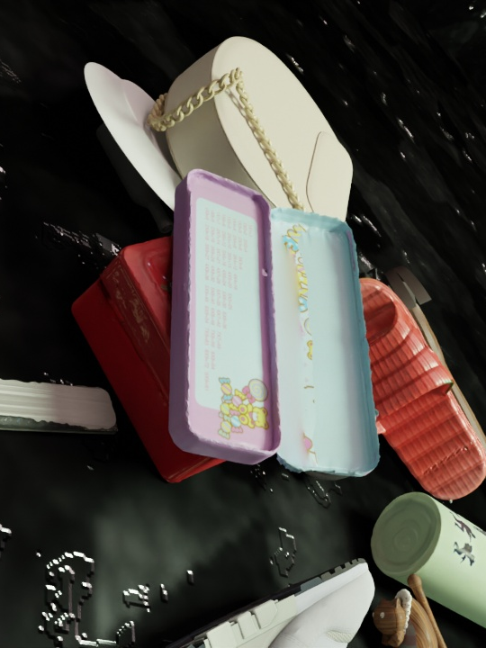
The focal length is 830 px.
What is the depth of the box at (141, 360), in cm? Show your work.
Endpoints: (122, 248), (175, 483)
Physical size: about 17.8 cm
Size in the image = sqrt((175 - 122)^2 + (483 - 248)^2) = 241 px
Depth = focal length * physical size / size in the image = 830 * 17.8 / 241 = 61.3 cm
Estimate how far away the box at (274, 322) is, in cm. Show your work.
Endpoints: (242, 185), (242, 464)
Physical size: about 19.3 cm
Size in the image = 464 - 185 = 279 px
Depth = focal length * physical size / size in the image = 830 * 19.3 / 279 = 57.4 cm
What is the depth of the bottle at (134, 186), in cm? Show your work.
Endpoints: (96, 133), (171, 231)
Physical size: about 11.1 cm
Size in the image = sqrt((171 - 96)^2 + (231 - 133)^2) = 123 px
Depth = focal length * physical size / size in the image = 830 * 11.1 / 123 = 74.9 cm
